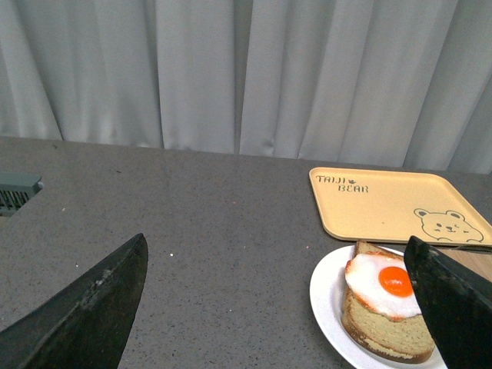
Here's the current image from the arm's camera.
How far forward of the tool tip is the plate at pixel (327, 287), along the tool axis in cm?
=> Along the gripper's pointing direction, the plate at pixel (327, 287) lies ahead of the fingertips by 20 cm.
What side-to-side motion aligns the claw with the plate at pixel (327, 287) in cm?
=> The sideways correction needed to align the end effector with the plate at pixel (327, 287) is 10 cm to the right.
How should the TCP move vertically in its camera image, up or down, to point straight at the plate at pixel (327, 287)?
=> In this camera frame, the fingers aim at the plate at pixel (327, 287) once they move down.
